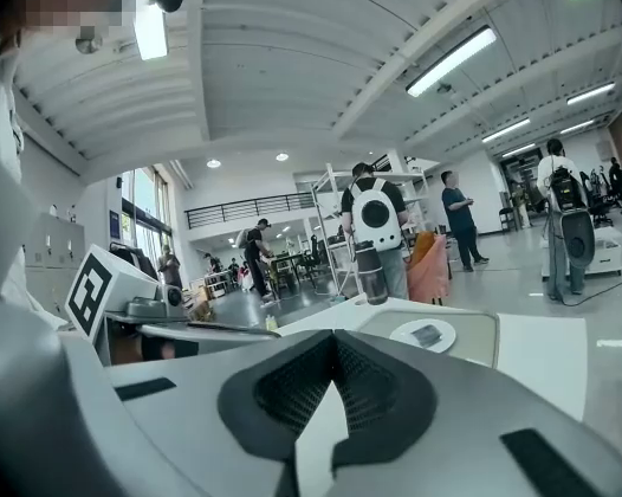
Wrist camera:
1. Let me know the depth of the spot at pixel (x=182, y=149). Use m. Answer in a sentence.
The spot at pixel (x=182, y=149) sits about 1.88 meters away.
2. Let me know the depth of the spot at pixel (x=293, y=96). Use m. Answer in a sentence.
The spot at pixel (x=293, y=96) sits about 1.86 meters away.
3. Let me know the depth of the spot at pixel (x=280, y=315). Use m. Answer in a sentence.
The spot at pixel (x=280, y=315) sits about 2.53 meters away.
